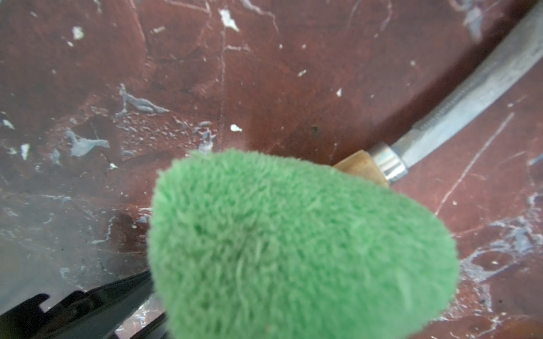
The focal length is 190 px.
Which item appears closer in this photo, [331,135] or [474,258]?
[331,135]

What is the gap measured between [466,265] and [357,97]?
0.410 feet

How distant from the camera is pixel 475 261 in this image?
116 mm

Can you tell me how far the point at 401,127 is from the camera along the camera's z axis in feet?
0.28

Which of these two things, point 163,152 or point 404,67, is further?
point 163,152

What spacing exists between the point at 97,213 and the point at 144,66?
100 millimetres

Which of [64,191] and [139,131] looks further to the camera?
[64,191]

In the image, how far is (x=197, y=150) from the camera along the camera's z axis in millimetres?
100

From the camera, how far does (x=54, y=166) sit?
0.11 meters

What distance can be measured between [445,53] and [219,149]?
0.10 m

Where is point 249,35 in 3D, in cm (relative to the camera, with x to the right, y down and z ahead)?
(-0.7, -4.9, 7.7)

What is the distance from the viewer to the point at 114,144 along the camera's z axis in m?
0.10

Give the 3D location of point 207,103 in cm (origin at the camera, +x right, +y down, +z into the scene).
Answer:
(-2.8, -2.8, 8.9)

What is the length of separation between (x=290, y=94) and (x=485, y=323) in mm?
210

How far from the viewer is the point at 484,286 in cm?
12.4

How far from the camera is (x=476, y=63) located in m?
0.07

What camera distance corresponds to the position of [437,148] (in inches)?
3.51
